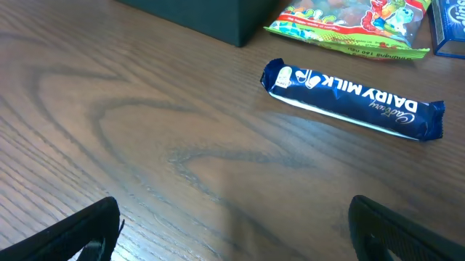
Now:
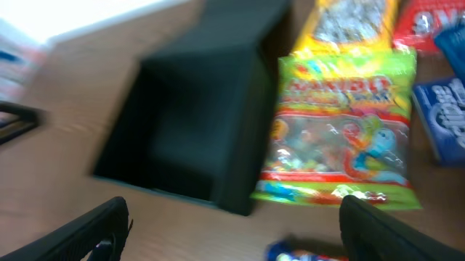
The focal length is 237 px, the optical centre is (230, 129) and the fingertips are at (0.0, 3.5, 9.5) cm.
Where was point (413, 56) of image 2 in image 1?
out of view
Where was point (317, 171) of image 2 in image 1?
[335, 24]
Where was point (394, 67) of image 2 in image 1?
out of view
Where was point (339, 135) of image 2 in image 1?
[366, 4]
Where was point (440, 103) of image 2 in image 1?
[459, 5]
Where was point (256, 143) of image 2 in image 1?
out of view
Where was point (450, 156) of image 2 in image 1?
[453, 37]
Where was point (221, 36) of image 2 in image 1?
out of view
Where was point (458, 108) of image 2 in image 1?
out of view
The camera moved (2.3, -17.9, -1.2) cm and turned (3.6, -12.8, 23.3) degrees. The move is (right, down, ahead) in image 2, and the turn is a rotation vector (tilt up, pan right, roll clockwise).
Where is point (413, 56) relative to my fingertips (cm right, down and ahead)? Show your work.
Same point in image 1: out of view, so can't triangulate
Depth by eye ≈ 24.1 cm
Right of the camera ≈ 18.9 cm
Down from the camera ≈ -7.6 cm
Offset = (right, down, depth) - fingertips = (18.9, -7.6, 24.1) - (0.0, 3.5, 9.5) = (18.9, -11.1, 14.6) cm
Between the fingers? no
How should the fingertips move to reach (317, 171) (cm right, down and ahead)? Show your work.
Same point in image 1: (335, 24)
Lens distortion: small
Corrected for the turn = (335, 24) rotated by (-3.6, 12.8, -23.3) degrees = (346, -15)
Parallax in y = -15 - 171 = -186 px
Pixels from centre = -15 - 129 = -144 px
Depth = (focal length * move down - pixels from centre * move ahead) / parallax = (237 * (-17.9) - (-144) * (-1.2)) / (-186) = (-4242.3 - 172.8) / (-186) = -4415.1 / (-186) = 23.7 cm
Right of the camera = (x - centre x) * depth / focal length = (317 - 230) * 23.7 / 237 = 8.7 cm
Down from the camera = (y - centre y) * depth / focal length = (171 - 129) * 23.7 / 237 = 4.2 cm
Offset = (right, down, depth) - fingertips = (8.7, 4.2, 23.7) - (0.0, 3.5, 9.5) = (8.7, 0.7, 14.2) cm
Between the fingers? no
